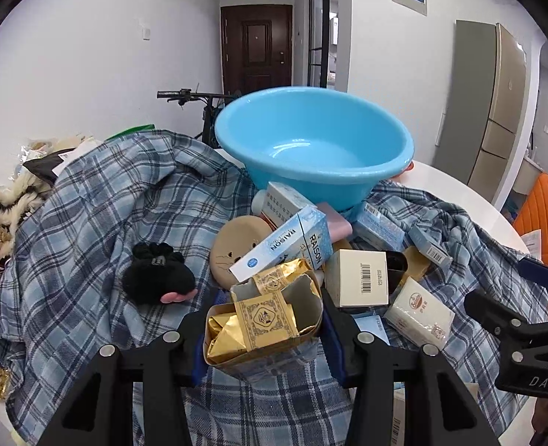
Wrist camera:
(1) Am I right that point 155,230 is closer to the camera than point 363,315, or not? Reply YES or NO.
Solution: NO.
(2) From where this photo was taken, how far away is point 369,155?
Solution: Roughly 38.8 cm.
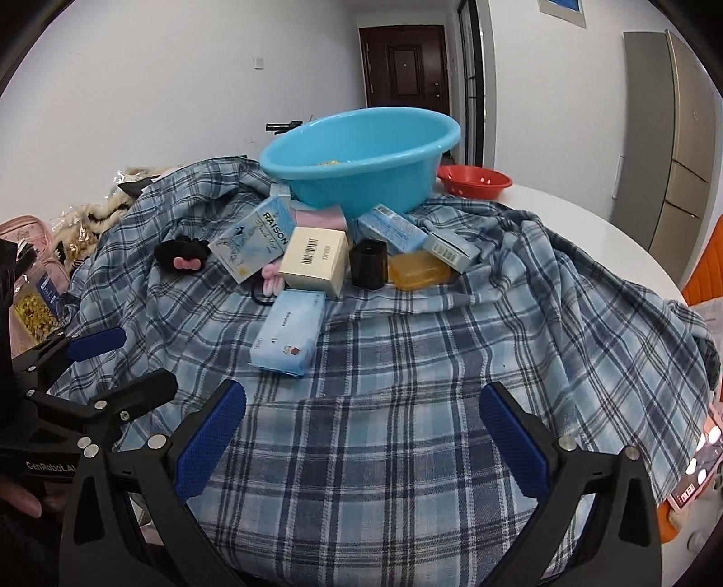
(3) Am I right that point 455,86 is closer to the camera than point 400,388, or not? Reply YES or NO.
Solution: NO.
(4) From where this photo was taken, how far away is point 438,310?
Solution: Roughly 22.8 cm.
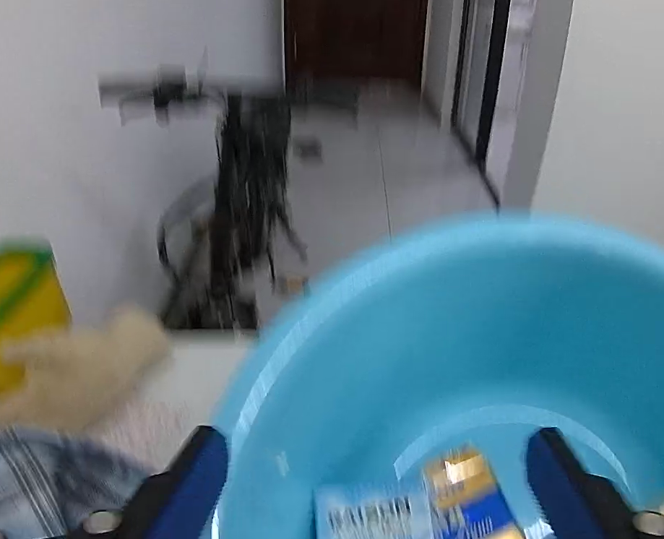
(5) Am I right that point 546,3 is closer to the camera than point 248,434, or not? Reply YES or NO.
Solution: NO.
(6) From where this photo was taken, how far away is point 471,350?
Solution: Roughly 24.0 cm.
